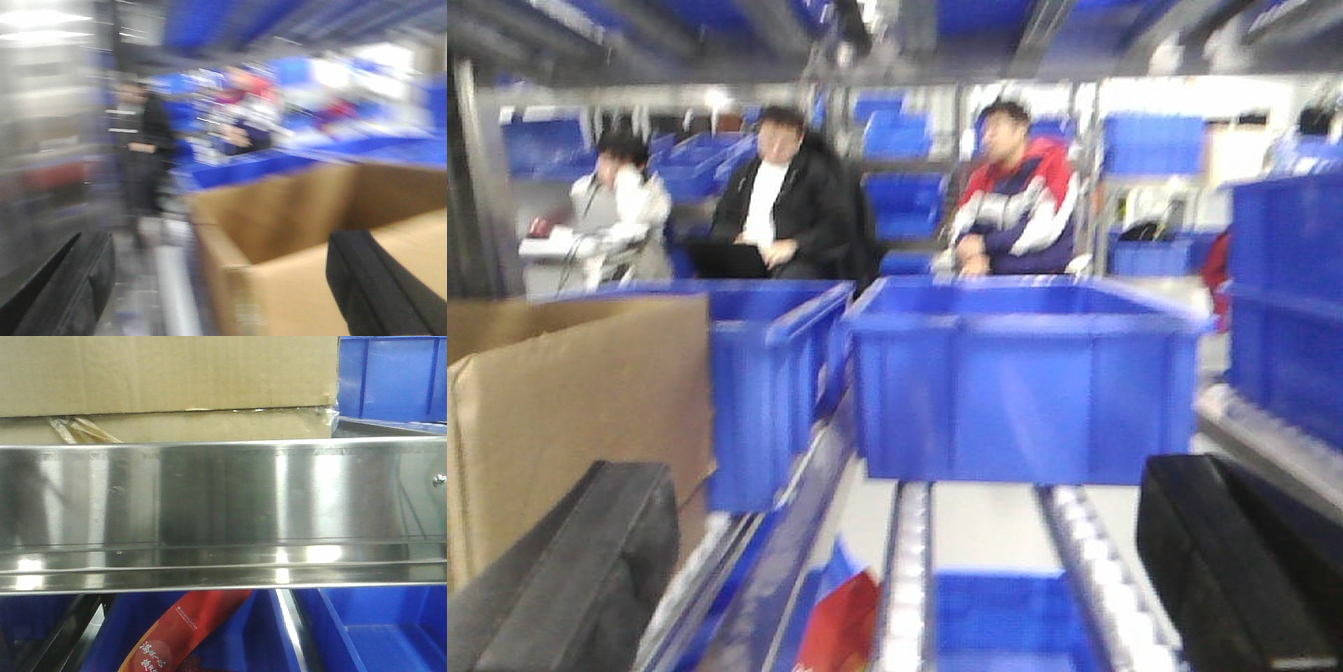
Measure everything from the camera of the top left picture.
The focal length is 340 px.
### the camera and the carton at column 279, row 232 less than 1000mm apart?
yes

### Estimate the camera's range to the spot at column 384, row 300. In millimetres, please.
about 78mm

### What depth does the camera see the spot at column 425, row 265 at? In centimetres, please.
about 31.4cm

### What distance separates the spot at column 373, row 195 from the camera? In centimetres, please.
about 60.7cm

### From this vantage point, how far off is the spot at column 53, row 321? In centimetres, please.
about 7.3cm

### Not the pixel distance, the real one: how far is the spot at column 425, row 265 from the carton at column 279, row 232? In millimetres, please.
about 330mm

